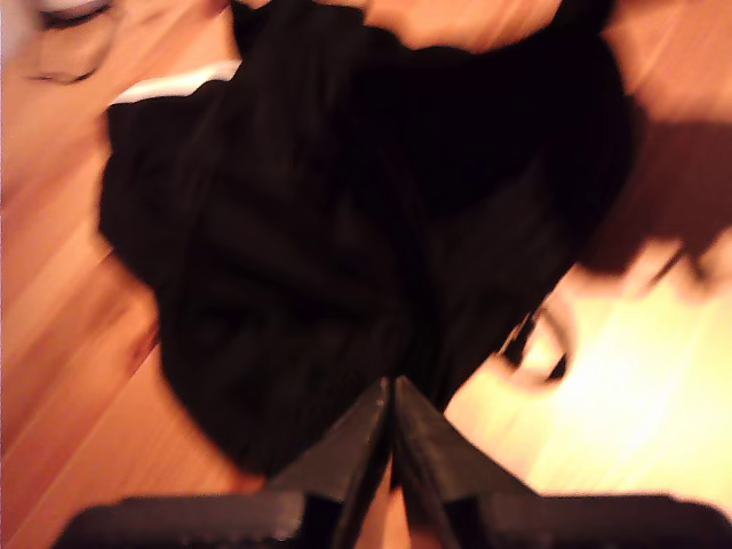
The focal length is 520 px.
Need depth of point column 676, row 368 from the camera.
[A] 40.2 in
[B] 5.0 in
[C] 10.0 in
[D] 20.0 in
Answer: [C] 10.0 in
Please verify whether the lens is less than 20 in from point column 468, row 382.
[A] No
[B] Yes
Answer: [B] Yes
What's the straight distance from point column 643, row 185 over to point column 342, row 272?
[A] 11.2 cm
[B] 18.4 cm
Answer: [B] 18.4 cm
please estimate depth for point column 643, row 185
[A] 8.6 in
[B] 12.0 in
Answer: [B] 12.0 in
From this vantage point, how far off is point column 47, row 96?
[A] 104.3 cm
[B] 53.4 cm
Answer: [B] 53.4 cm
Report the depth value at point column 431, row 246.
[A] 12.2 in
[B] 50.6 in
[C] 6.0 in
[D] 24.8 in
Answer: [A] 12.2 in
